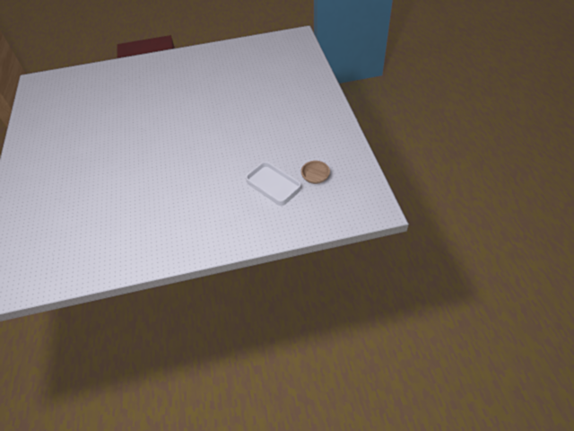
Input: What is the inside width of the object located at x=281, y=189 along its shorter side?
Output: Roughly 7 cm
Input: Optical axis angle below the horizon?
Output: Roughly 52°
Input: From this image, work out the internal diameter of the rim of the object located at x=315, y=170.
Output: Roughly 6 cm
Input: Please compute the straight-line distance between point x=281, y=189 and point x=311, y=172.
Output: Roughly 9 cm
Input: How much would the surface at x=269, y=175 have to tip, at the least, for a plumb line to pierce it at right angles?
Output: Roughly 1°
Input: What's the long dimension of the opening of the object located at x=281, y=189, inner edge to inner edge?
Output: Roughly 12 cm
